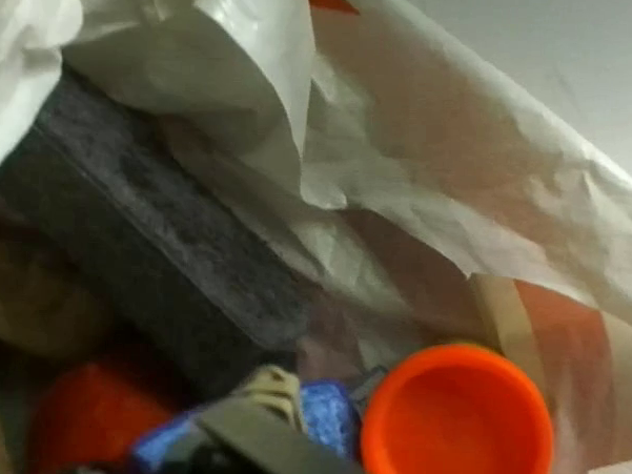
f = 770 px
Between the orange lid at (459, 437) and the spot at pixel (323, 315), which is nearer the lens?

the orange lid at (459, 437)

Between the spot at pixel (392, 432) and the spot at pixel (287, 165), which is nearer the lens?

the spot at pixel (392, 432)

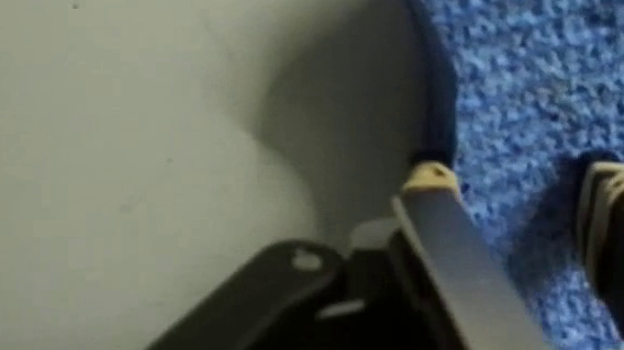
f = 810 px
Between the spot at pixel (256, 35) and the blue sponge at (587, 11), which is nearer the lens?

the blue sponge at (587, 11)

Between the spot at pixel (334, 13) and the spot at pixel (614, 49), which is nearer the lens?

the spot at pixel (614, 49)

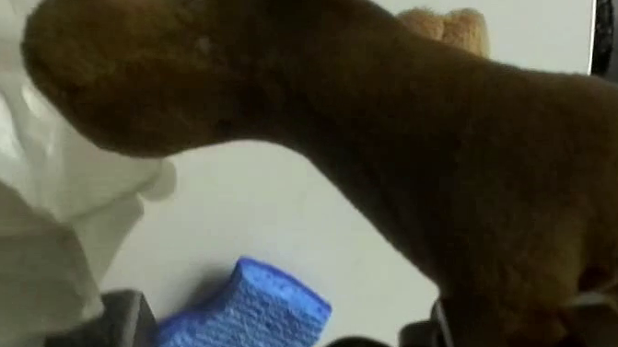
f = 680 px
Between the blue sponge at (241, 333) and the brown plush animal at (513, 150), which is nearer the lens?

the brown plush animal

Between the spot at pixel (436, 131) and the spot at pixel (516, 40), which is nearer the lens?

the spot at pixel (436, 131)

